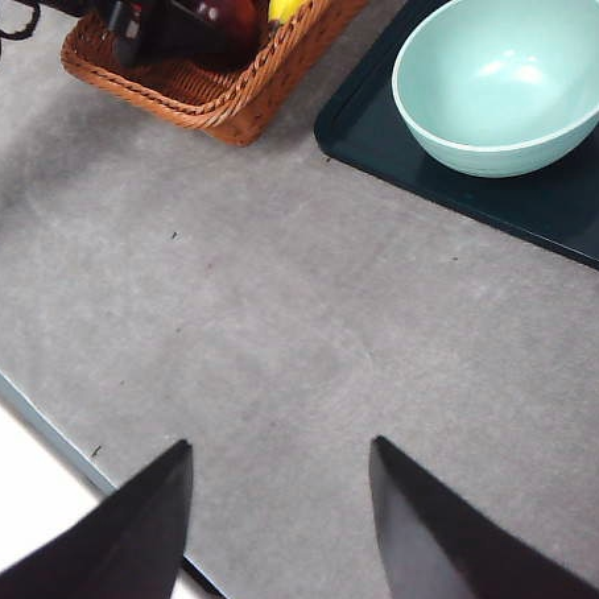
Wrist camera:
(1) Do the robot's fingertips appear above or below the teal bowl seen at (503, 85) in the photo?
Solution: below
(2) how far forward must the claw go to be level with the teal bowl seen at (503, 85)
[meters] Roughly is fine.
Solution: 0.30m
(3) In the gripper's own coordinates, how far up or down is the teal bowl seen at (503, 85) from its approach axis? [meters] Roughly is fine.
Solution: up 0.07m
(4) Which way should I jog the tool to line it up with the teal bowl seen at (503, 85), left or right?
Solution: right
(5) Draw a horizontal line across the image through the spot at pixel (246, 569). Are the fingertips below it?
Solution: no
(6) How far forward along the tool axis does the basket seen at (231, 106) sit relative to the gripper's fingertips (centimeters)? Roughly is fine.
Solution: 29cm
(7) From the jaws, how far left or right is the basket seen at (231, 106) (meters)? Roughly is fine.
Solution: left 0.03m
